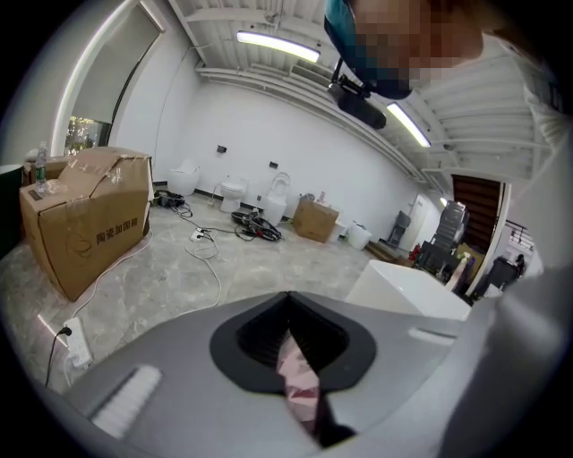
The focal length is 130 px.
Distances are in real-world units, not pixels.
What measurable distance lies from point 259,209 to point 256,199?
217 mm

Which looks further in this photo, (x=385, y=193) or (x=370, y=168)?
(x=385, y=193)

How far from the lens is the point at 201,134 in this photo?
2127mm

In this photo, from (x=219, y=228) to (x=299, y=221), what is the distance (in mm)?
1438

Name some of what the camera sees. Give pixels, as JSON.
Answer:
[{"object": "cardboard box", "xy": [89, 223]}]

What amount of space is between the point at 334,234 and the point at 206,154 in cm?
310.6

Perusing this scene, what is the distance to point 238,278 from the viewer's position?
0.902 m

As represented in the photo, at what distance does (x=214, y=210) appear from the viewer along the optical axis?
1962mm

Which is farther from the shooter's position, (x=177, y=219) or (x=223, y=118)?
(x=223, y=118)

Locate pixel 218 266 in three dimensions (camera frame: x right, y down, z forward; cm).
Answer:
(-54.4, 29.4, 92.9)

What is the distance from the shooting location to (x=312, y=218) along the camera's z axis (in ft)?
7.401

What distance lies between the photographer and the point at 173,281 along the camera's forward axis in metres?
0.629

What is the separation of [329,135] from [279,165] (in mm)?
1288

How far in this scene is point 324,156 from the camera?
2652 mm

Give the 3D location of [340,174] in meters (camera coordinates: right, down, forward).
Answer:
(1.151, -1.195, 2.835)

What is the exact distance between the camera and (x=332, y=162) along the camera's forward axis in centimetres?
272.1

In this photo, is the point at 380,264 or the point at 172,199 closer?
the point at 380,264

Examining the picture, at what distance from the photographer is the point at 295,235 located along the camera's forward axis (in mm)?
2264
